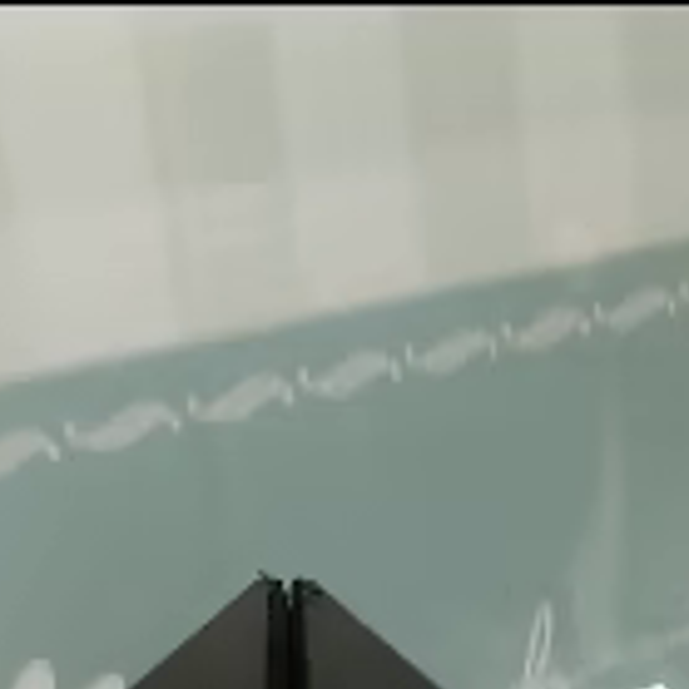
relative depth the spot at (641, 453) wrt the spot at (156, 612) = 2.8 inches
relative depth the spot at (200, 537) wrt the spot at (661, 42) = -2.2 inches
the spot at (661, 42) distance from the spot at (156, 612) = 9.4 inches
